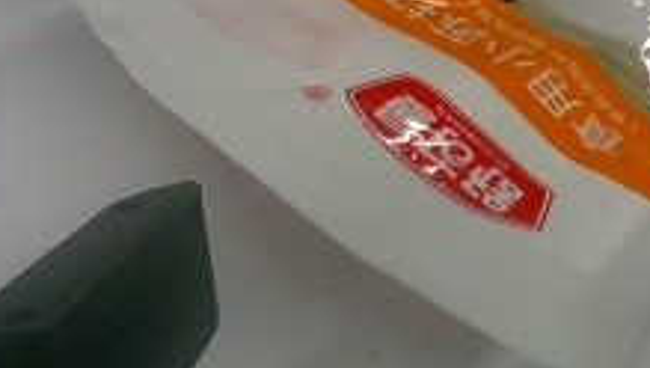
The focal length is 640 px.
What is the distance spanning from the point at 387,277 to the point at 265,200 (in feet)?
0.102

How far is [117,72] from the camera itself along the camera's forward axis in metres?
0.158

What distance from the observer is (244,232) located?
137 mm

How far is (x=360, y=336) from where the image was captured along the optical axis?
0.127 meters

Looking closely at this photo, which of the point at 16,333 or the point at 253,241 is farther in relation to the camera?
the point at 253,241

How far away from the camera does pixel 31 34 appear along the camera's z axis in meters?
0.162

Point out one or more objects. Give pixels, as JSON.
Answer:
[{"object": "food pouch", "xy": [455, 129]}]

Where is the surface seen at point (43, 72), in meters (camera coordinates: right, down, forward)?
(-0.060, -0.024, 0.155)

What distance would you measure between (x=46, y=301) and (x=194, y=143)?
3.21 inches

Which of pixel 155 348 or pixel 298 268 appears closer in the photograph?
pixel 155 348

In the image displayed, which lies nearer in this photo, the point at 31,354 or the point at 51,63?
the point at 31,354

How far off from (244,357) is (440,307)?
4.0 centimetres

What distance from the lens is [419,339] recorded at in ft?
0.419

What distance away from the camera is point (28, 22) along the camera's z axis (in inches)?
6.44

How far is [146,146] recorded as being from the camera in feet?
0.482

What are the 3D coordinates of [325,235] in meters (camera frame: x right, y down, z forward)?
(0.001, 0.011, 0.140)

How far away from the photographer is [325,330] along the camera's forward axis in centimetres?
12.6
